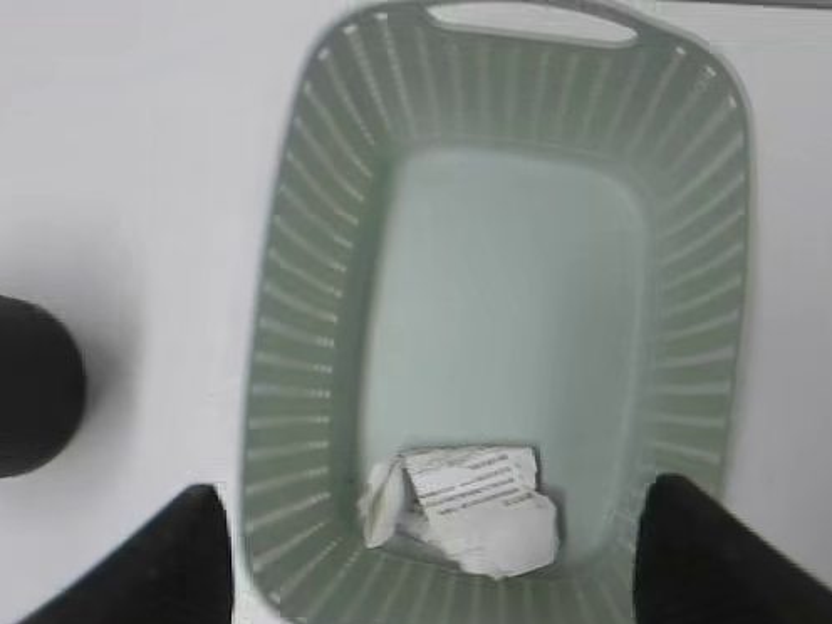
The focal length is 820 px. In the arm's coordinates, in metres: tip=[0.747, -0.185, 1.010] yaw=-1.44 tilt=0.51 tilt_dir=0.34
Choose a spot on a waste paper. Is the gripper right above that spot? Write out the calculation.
Waste paper: pixel (465, 509)
Where the gripper would land: (487, 473)
Error right in the image ~ -0.009 m
Error up in the image ~ -0.014 m
Image right, in the arm's axes = (cos(yaw), sin(yaw)) = (cos(-1.44), sin(-1.44)) = (0.130, -0.991)
Image up, in the arm's axes = (-sin(yaw), cos(yaw)) = (0.991, 0.130)
Move = error right * image right + error up * image up = -0.009 * (0.130, -0.991) + (-0.014) * (0.991, 0.130) = (-0.015, 0.007) m
Target = tip + move = (0.747, -0.185) + (-0.015, 0.007) = (0.732, -0.178) m
Length of the move = sqrt((-0.015)**2 + 0.007**2) = 0.017 m
Lined up (within 0.02 m)? 0.017 < 0.02, so yes
